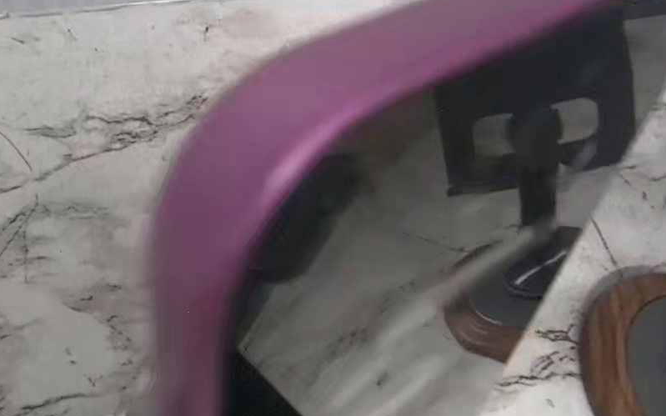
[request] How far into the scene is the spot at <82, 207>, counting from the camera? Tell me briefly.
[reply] The spot at <82, 207> lies at roughly 21.0 cm from the camera.
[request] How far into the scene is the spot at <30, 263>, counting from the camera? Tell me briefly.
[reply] The spot at <30, 263> lies at roughly 19.2 cm from the camera.
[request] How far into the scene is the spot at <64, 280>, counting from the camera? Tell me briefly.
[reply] The spot at <64, 280> lies at roughly 19.4 cm from the camera.
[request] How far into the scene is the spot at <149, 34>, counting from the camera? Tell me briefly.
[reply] The spot at <149, 34> lies at roughly 26.2 cm from the camera.
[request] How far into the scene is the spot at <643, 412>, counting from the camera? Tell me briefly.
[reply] The spot at <643, 412> lies at roughly 24.3 cm from the camera.
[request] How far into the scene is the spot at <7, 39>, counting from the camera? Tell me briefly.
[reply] The spot at <7, 39> lies at roughly 23.4 cm from the camera.
